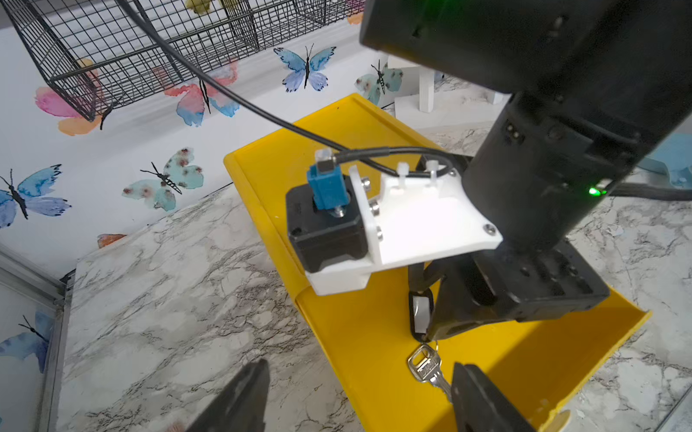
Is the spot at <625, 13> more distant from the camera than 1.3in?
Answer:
yes
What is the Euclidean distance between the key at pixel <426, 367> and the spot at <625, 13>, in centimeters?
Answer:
23.0cm
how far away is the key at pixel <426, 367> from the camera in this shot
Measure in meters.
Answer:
0.234m
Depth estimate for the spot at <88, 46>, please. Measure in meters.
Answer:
0.429m
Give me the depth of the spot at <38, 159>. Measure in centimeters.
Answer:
48.7cm
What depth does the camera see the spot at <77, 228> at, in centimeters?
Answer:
57.6cm
